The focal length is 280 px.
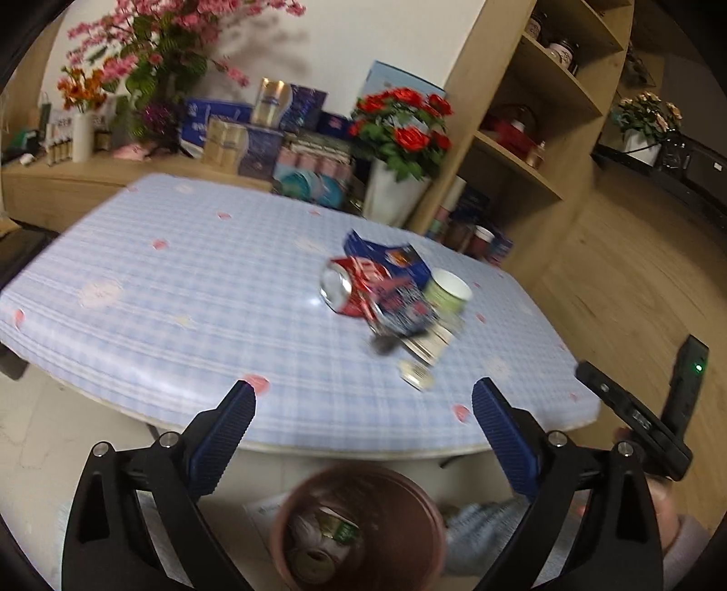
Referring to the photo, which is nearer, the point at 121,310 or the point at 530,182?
the point at 121,310

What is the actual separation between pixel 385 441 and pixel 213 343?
0.713ft

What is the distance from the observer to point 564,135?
27.13 inches

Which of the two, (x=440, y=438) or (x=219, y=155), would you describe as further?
(x=219, y=155)

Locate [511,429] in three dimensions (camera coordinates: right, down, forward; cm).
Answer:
(4.9, 4.1, 7.5)

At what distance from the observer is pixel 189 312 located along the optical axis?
11.51 inches

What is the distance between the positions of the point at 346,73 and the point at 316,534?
132.3cm

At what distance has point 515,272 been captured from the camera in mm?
921

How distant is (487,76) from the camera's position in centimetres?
52.0

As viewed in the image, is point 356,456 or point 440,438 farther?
point 440,438

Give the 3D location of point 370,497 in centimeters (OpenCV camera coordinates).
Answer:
(1.7, 38.1, 45.0)

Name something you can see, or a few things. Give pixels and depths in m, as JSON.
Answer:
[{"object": "can", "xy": [346, 287], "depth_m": 0.369}, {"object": "brown bin", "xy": [359, 528], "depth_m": 0.475}]

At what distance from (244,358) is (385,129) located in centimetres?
60.8

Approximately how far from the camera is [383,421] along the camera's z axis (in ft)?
0.94

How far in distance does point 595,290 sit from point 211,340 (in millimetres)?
1004

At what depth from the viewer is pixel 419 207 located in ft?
2.63

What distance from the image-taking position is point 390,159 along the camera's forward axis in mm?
616

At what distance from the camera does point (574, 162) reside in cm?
65.9
